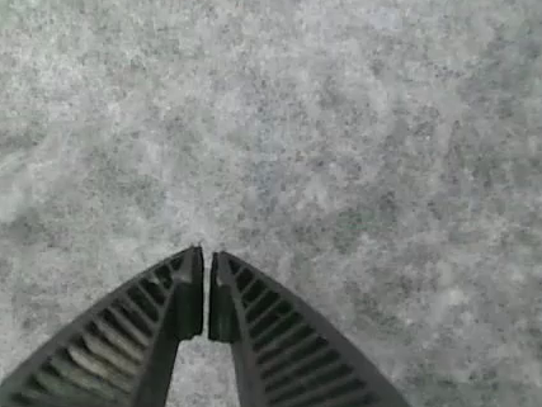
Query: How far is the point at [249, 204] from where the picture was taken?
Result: 13.6 cm
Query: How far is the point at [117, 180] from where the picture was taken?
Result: 13.9 cm
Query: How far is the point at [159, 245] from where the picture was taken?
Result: 13.8 cm
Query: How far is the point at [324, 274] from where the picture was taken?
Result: 13.4 cm
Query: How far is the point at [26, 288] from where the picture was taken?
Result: 14.0 cm
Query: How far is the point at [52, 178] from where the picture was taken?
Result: 14.0 cm
